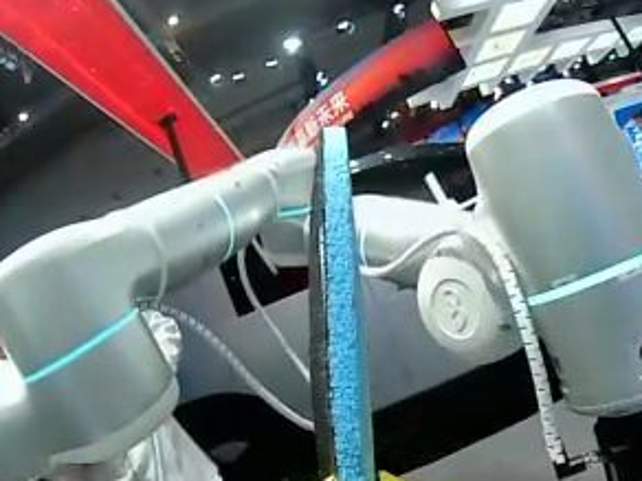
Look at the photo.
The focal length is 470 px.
Of the two, the surface at column 163, row 1 and the surface at column 607, row 438, the farther is the surface at column 163, row 1.
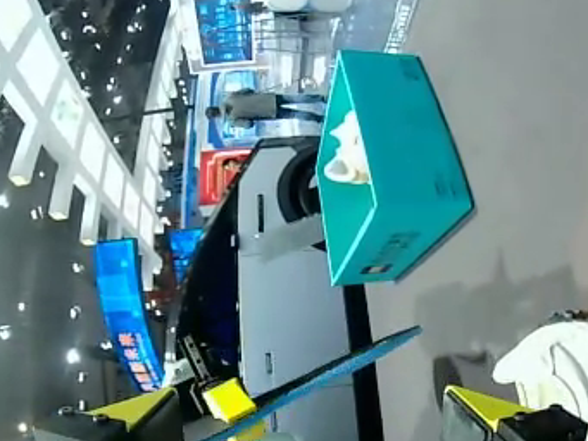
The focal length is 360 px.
Of the two, the surface at column 16, row 254 and the surface at column 142, row 143, the farther is the surface at column 142, row 143.
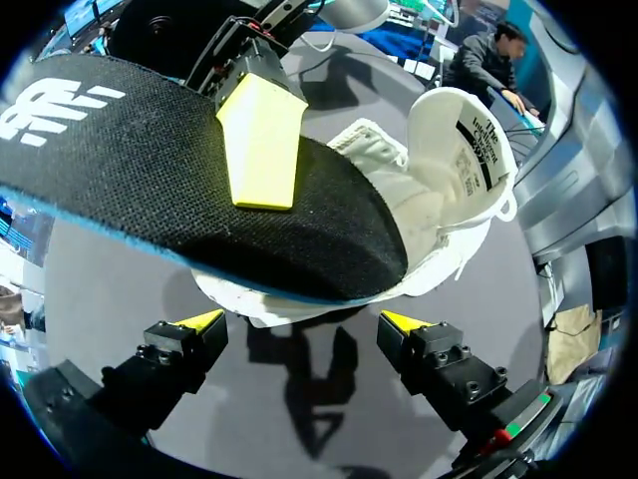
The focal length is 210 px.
Of the two, the surface at column 254, row 211 and the surface at column 447, row 255, the farther is the surface at column 447, row 255.
